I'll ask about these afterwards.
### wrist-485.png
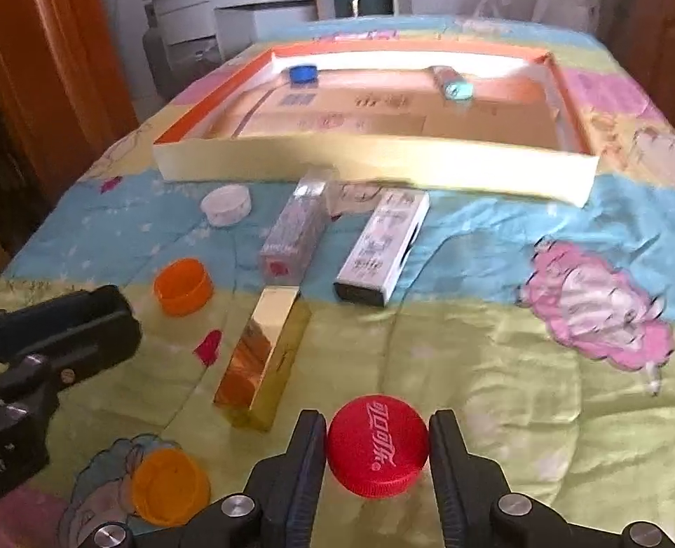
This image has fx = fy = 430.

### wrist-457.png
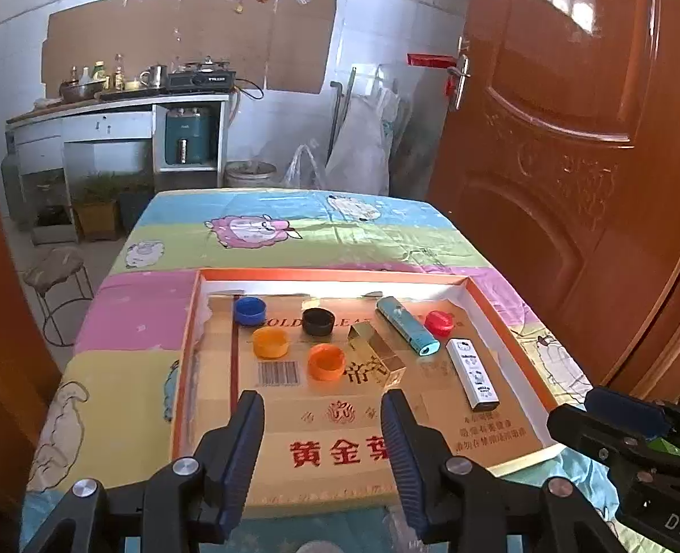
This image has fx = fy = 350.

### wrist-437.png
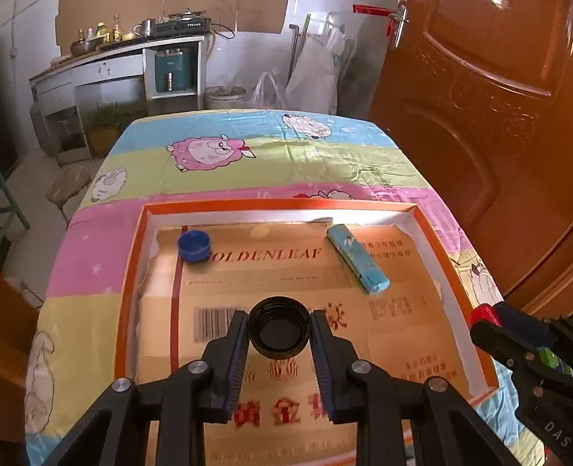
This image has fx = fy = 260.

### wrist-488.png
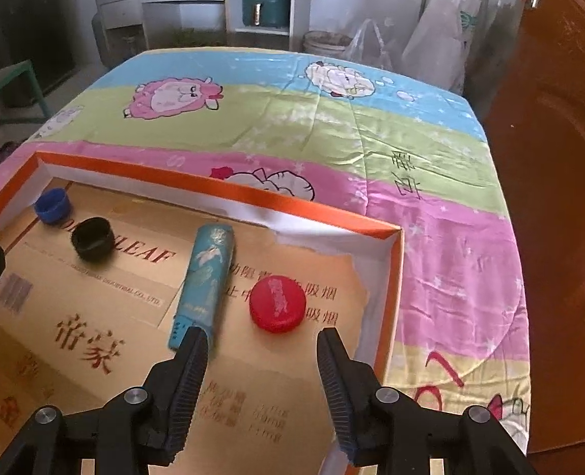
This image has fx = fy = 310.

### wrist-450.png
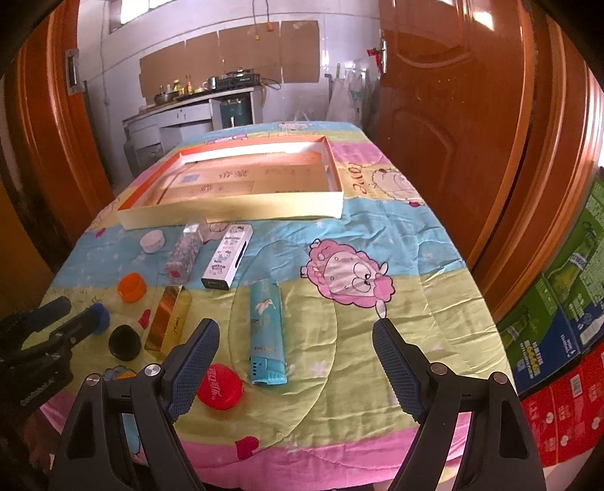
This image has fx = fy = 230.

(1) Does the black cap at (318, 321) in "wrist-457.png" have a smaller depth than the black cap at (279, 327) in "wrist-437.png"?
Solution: no
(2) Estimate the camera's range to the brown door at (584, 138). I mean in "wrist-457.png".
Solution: about 0.547 m
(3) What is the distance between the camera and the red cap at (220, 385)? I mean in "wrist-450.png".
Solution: about 0.122 m
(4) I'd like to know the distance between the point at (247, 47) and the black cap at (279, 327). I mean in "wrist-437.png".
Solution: about 1.968 m
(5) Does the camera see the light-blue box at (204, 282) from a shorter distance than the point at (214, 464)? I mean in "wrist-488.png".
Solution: no
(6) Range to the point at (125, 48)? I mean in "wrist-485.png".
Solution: about 2.395 m
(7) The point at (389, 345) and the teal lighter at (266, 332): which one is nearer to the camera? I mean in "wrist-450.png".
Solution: the point at (389, 345)
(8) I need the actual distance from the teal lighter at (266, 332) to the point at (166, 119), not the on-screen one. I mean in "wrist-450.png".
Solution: about 2.019 m
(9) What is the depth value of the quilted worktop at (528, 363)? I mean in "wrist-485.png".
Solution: about 0.162 m
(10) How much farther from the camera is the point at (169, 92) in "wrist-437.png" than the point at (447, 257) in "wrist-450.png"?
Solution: 1.096 m
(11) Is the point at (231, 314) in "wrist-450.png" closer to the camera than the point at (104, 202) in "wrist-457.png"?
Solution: yes
